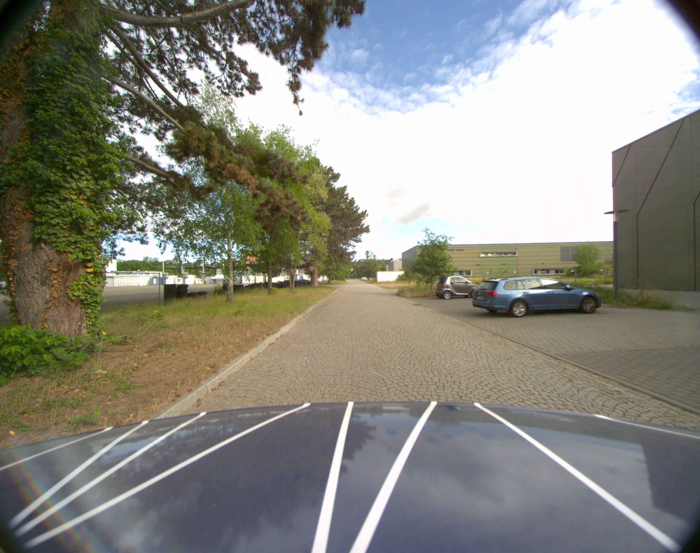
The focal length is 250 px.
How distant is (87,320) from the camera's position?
12.5 ft

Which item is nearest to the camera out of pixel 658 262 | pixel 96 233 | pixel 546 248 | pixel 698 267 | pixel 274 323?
pixel 96 233

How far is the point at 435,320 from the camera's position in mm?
9426

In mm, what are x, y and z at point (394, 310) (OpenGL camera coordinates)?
(2149, -1556, -12360)

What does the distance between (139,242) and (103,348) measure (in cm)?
731

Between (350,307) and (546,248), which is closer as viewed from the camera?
(350,307)

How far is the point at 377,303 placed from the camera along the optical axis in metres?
15.5

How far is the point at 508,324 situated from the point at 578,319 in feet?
8.83

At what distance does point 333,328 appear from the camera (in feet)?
27.1

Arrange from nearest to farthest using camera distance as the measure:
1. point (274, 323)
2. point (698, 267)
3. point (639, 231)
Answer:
1. point (274, 323)
2. point (698, 267)
3. point (639, 231)

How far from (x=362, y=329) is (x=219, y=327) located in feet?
13.9

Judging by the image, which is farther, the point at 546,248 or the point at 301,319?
the point at 546,248

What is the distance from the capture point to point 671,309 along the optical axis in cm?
898

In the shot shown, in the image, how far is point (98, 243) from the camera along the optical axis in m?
3.79

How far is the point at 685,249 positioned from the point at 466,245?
5975 cm

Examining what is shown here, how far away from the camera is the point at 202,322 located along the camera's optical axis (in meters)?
7.76

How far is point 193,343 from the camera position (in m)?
5.18

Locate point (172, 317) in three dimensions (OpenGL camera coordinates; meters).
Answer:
(-6.32, -1.37, -8.70)

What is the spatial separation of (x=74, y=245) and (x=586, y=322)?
12948 millimetres

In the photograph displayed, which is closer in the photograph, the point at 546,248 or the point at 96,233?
the point at 96,233

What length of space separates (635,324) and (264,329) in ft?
36.9

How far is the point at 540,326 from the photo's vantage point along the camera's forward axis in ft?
26.6

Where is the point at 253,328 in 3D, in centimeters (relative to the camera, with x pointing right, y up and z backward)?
(-282, -141, -705)
